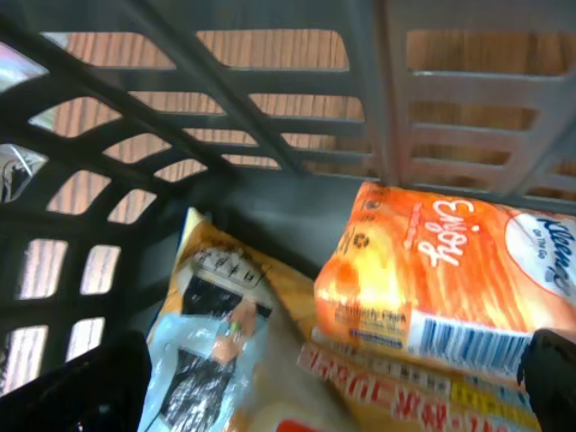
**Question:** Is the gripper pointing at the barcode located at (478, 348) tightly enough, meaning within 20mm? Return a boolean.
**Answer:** False

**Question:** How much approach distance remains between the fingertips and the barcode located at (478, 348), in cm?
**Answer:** 0.7cm more.

